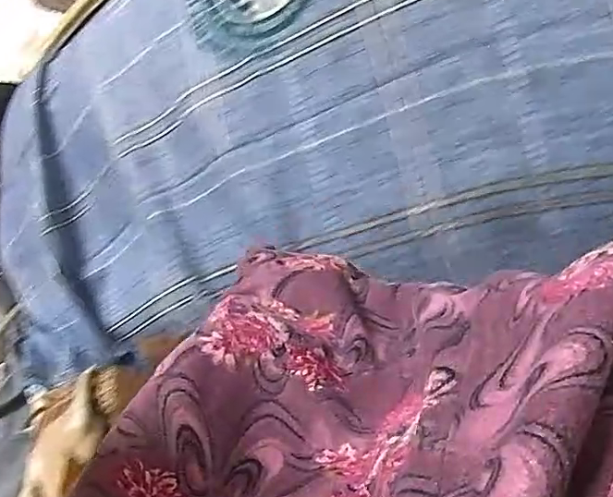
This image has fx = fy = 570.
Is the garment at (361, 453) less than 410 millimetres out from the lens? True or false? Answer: True.
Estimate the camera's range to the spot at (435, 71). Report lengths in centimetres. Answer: Its depth is about 36.5 centimetres.
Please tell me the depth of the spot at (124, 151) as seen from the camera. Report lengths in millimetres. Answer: Maybe 540 millimetres.
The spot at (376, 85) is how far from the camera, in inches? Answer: Roughly 15.4 inches.
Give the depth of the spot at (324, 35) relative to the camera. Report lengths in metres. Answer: 0.408 metres, roughly.
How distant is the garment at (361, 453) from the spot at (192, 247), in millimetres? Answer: I get 349 millimetres.
